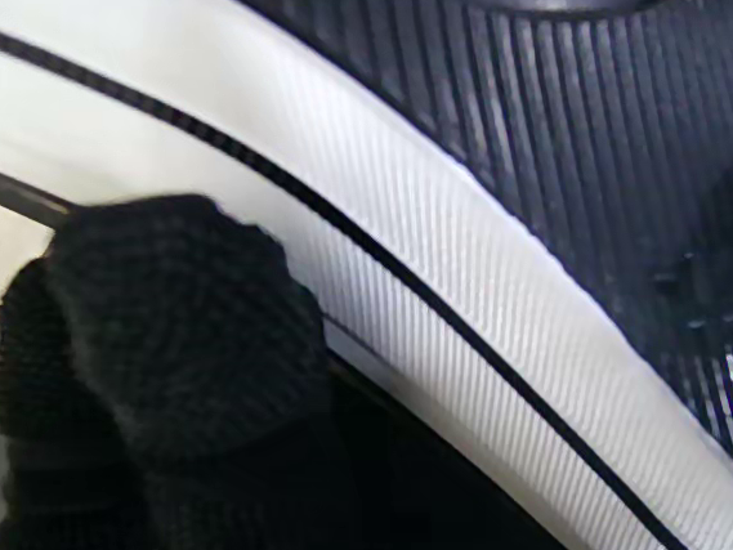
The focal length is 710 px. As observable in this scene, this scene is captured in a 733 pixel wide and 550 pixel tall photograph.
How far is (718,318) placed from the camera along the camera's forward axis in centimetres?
7.7

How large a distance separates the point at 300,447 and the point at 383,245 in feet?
0.074

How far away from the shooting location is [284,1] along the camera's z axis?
6.7 centimetres

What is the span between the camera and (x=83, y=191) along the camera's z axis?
7.6cm

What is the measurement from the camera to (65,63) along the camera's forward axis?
71mm

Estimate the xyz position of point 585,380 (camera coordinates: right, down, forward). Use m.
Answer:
(0.025, 0.012, 0.077)

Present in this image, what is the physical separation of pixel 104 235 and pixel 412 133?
0.031m

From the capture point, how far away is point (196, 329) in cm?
6.9

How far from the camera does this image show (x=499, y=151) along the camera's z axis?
0.237ft

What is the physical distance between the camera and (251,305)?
0.070m

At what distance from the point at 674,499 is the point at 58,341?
0.259 ft

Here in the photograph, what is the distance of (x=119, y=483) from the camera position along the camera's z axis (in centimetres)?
9.3

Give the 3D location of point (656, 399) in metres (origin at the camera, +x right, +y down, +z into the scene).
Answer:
(0.032, 0.014, 0.076)

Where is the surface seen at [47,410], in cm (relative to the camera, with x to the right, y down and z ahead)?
(-4.1, 1.7, 9.1)

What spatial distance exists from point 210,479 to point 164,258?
0.023 m

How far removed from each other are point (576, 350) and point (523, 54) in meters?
0.032

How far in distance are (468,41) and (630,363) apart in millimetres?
38

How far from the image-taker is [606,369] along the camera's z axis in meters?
0.076
